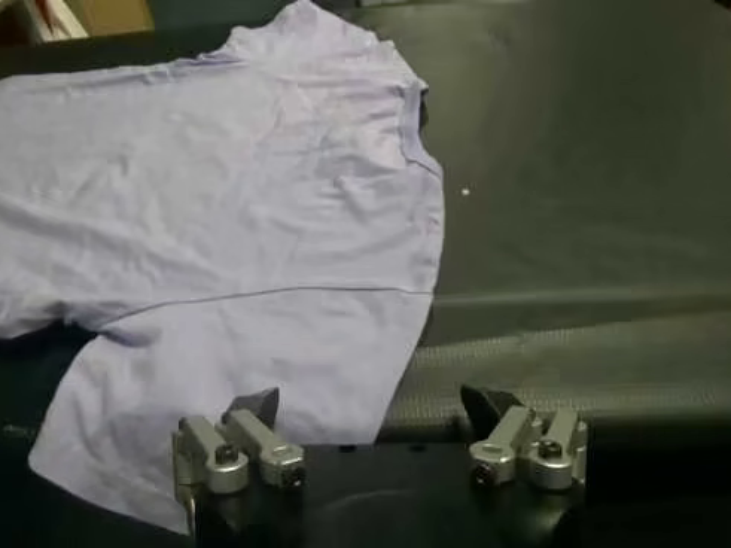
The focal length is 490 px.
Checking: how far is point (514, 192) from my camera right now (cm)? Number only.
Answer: 35.5
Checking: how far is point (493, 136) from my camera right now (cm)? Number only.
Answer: 41.0
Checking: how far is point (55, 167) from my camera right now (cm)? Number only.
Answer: 42.5
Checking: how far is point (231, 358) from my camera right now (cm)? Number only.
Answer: 25.8
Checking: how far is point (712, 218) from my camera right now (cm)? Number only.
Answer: 31.9
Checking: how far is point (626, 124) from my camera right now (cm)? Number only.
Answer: 40.8
